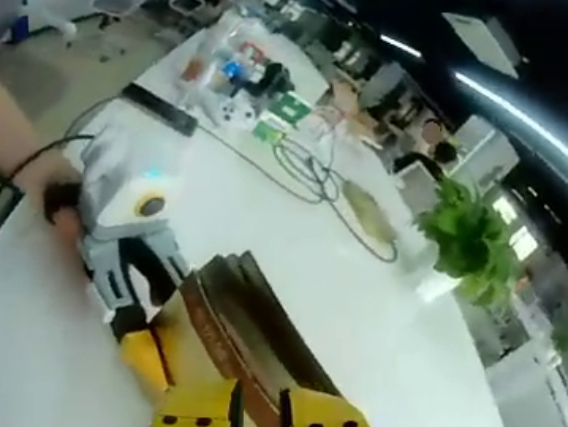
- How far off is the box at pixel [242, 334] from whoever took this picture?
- ~0.173 m.
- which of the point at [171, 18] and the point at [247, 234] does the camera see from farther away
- The point at [171, 18].
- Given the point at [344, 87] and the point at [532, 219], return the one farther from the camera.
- The point at [532, 219].
